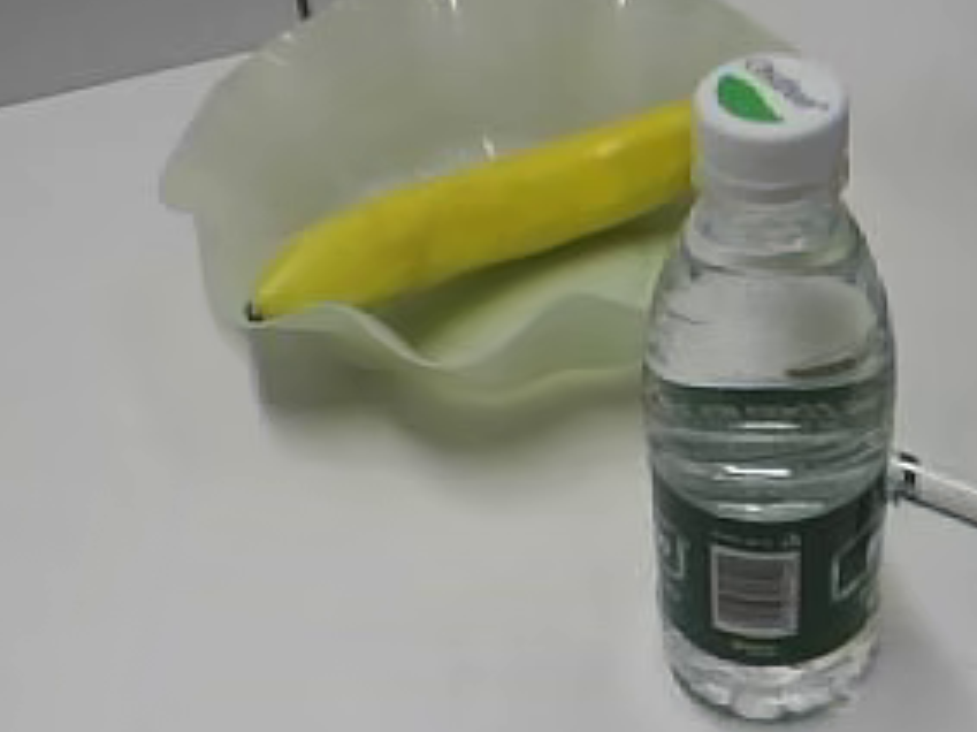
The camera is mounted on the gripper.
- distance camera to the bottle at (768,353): 36.3 cm
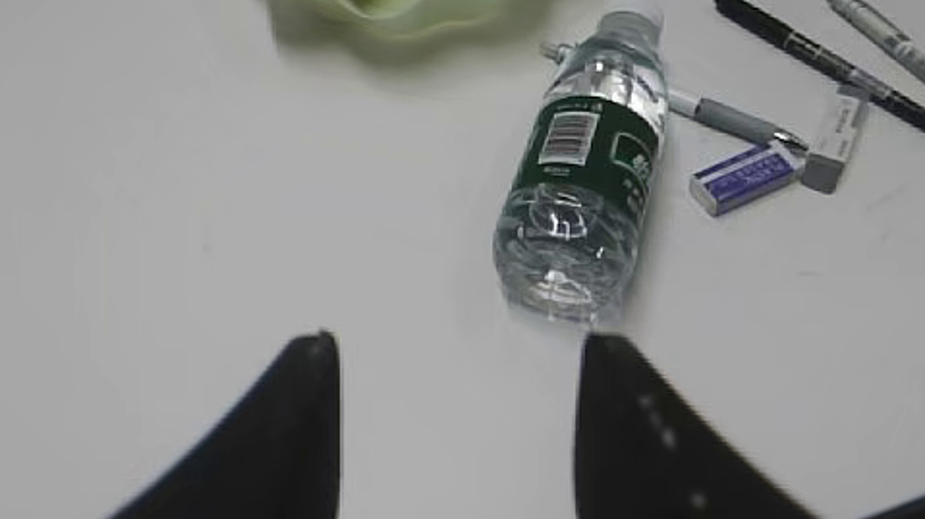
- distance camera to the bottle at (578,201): 38.0 cm
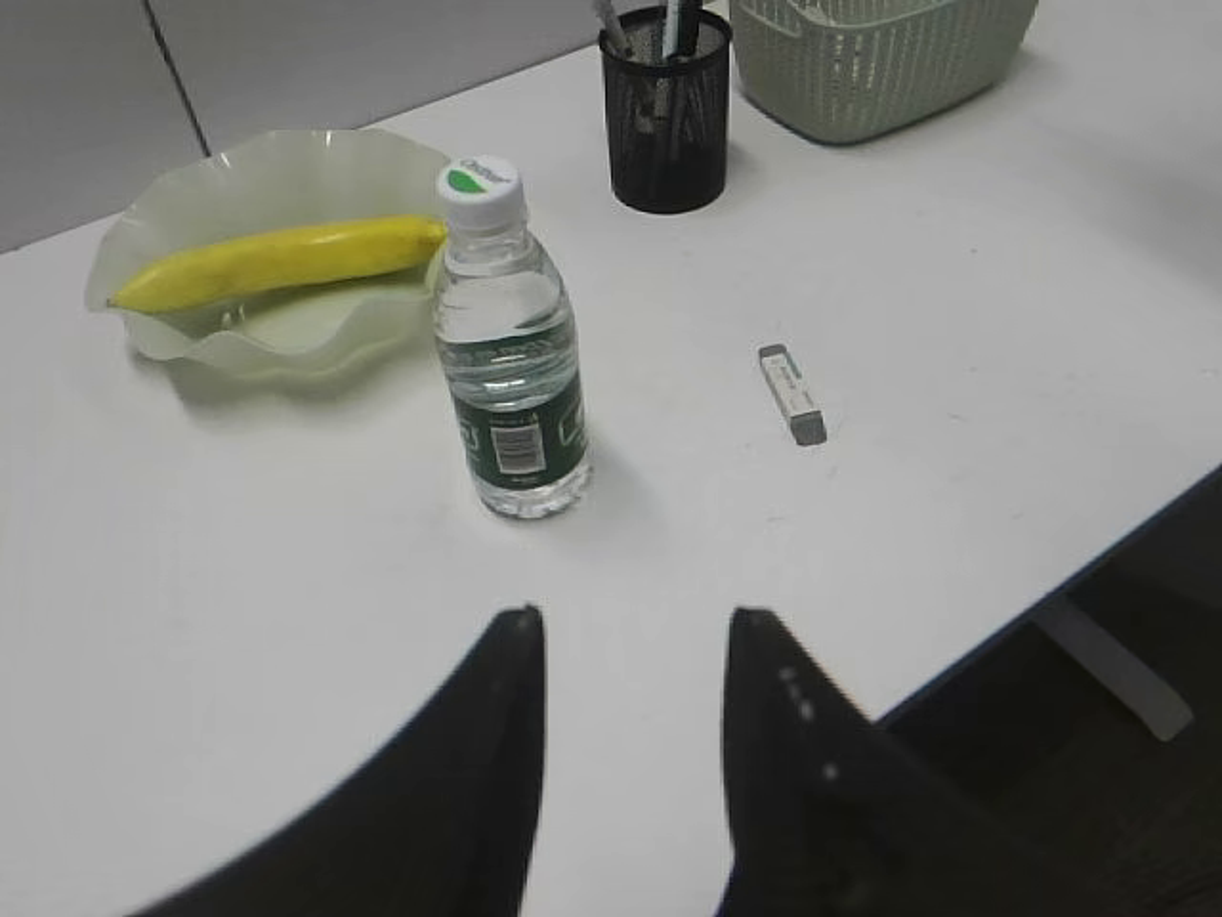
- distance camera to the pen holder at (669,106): 56.1 cm
